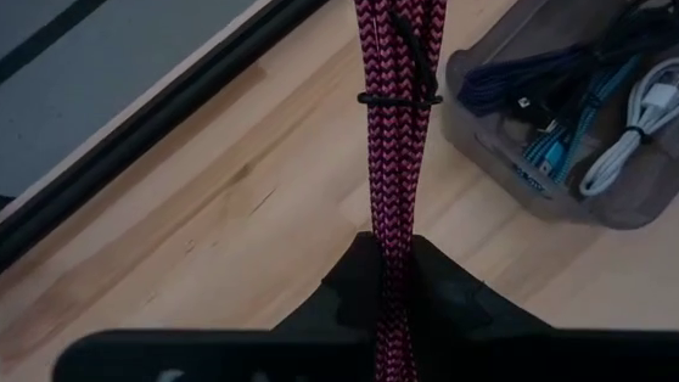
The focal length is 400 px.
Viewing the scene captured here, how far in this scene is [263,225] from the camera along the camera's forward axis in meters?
0.302

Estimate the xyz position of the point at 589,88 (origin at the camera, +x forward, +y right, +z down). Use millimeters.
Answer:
(272, 180, -74)

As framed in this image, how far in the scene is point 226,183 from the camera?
0.310 metres

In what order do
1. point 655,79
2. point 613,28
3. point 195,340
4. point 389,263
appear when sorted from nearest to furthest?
point 195,340, point 389,263, point 655,79, point 613,28

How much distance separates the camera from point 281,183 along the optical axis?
0.305 meters

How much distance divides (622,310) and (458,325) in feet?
0.910

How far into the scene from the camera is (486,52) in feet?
0.991

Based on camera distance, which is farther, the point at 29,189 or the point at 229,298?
the point at 29,189

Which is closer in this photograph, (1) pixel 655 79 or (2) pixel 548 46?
(1) pixel 655 79

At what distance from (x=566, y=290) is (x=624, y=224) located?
0.065 metres

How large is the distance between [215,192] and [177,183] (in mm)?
33

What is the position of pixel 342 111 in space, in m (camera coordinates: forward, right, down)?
(0.308, 0.003, -0.062)

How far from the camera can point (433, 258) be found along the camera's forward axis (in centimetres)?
8.8

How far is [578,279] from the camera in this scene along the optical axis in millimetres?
271

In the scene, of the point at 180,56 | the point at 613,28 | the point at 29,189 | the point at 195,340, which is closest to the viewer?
the point at 195,340

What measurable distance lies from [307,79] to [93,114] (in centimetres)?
125.8

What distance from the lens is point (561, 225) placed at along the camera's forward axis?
0.909ft

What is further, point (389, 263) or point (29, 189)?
point (29, 189)

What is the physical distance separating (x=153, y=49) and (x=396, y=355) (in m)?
1.457

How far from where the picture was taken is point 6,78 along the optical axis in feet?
4.446

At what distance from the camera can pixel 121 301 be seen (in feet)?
1.003

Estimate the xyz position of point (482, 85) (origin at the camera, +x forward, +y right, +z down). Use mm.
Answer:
(291, 108, -79)

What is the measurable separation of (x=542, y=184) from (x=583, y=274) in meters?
0.072
